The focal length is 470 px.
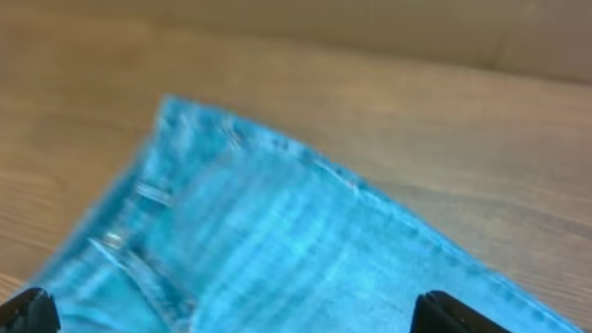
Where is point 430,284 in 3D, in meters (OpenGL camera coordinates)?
(0.109, -0.097, -0.413)

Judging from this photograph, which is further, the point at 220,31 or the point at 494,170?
the point at 220,31

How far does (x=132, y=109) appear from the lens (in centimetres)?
57.4

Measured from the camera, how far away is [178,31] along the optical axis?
2.019ft

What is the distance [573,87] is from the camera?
1.787ft

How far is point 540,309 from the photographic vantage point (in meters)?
0.404

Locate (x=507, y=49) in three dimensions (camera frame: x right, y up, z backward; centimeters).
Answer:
(22.1, 12.5, -52.4)

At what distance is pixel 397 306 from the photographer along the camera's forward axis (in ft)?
1.308

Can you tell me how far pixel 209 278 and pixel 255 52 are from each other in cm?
30.1

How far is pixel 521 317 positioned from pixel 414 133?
0.695ft

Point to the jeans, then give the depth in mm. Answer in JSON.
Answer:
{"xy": [252, 262], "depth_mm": 423}

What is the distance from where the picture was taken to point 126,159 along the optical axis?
0.548m

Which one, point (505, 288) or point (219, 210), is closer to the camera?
point (505, 288)

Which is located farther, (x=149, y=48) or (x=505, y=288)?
(x=149, y=48)

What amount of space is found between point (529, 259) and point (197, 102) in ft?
1.282

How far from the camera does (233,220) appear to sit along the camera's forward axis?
447 millimetres

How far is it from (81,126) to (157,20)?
0.181 meters

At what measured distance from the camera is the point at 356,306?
0.397m
